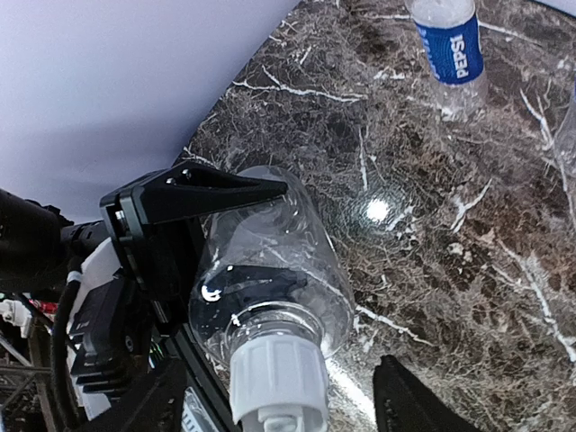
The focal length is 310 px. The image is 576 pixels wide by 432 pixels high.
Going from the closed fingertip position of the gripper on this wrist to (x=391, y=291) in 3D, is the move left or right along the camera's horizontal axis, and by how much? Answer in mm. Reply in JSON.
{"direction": "right", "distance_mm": 116}

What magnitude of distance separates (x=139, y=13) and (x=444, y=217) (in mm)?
556

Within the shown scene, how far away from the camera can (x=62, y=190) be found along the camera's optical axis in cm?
50.4

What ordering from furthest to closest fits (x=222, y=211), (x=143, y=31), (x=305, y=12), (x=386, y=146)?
(x=305, y=12)
(x=143, y=31)
(x=386, y=146)
(x=222, y=211)

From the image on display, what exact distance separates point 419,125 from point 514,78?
141mm

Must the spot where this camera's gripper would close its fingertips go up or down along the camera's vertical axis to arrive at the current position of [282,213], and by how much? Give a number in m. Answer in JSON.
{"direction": "up", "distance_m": 0.054}

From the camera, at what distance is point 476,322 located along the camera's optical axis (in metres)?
0.241

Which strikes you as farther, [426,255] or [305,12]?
[305,12]

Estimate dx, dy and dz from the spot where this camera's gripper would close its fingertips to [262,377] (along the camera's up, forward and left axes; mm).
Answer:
(7, -16, 5)

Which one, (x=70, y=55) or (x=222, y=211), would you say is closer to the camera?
(x=222, y=211)

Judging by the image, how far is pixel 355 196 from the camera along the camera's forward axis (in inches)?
13.85

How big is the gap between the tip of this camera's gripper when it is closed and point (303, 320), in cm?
2.0

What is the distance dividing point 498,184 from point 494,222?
4.1cm

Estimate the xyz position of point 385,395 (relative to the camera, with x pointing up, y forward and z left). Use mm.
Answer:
(-57, 83, -34)

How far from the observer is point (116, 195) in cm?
15.5

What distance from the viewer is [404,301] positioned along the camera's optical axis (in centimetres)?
28.9

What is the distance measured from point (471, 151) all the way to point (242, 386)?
0.323 metres

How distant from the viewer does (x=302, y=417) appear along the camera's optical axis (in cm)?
7.3

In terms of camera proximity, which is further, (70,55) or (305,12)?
(305,12)

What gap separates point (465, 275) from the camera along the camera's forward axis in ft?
0.854

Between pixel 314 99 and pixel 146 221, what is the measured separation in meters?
0.348

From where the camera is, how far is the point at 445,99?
31.2cm

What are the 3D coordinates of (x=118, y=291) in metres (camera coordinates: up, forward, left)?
(-0.033, 0.122, 0.072)

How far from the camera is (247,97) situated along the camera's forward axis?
516 millimetres

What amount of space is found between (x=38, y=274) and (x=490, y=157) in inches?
16.07

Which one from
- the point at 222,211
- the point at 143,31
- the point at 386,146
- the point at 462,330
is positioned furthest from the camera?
the point at 143,31

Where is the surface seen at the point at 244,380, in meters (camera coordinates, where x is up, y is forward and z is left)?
(-0.047, 0.080, 0.010)
